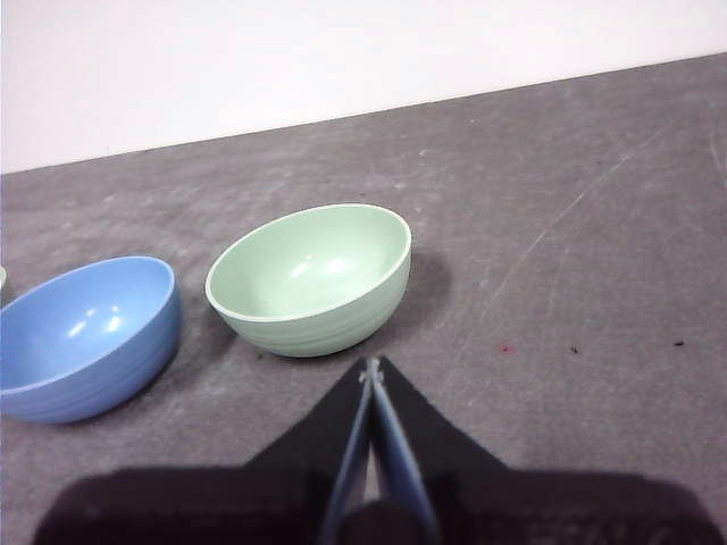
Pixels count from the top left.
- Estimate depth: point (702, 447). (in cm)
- The camera is 22.6 cm from point (702, 447).
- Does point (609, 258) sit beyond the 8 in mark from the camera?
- Yes.
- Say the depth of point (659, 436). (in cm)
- Approximately 23.5 cm.
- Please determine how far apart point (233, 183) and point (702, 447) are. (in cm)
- Around 55.3 cm, point to point.
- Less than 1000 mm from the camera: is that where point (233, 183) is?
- Yes.
